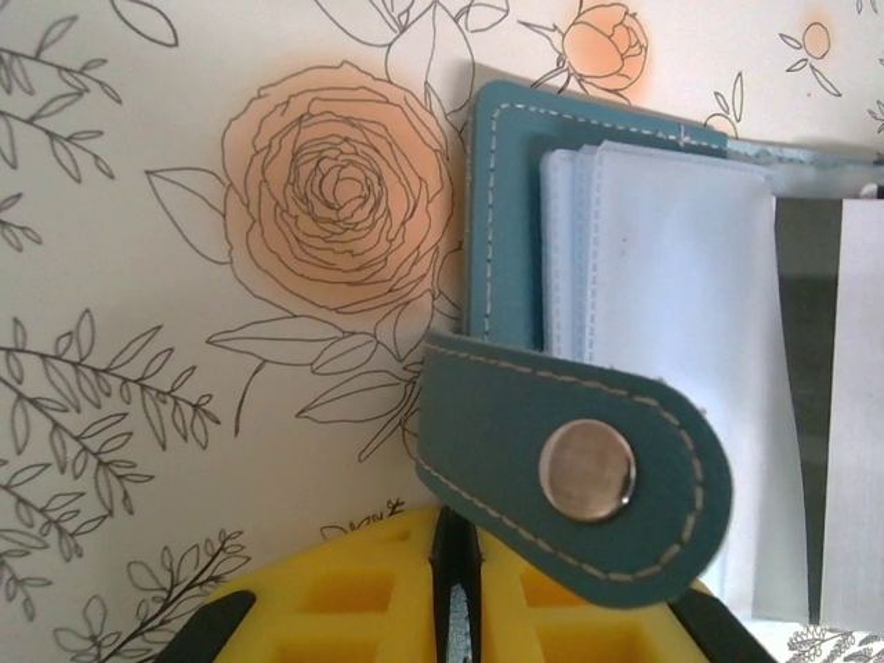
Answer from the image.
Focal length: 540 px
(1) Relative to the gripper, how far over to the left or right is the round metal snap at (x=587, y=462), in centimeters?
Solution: right 1.2
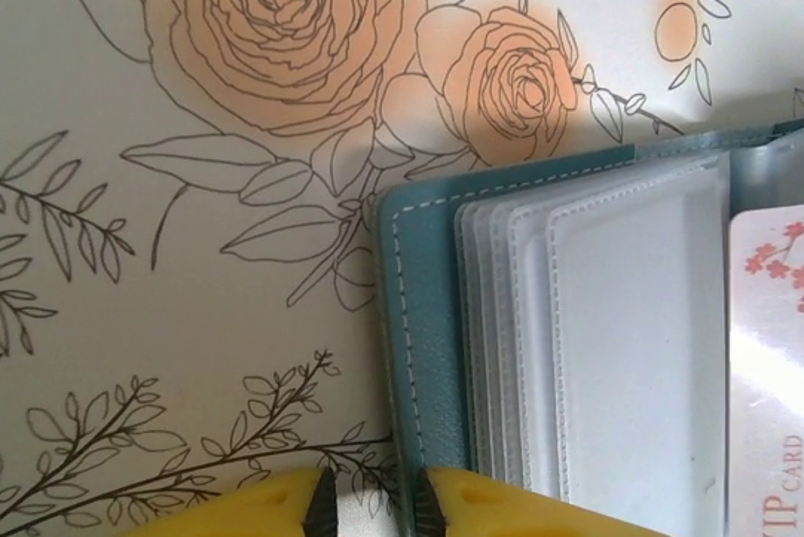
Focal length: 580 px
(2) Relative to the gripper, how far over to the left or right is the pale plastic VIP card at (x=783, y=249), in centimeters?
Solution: right 7.5
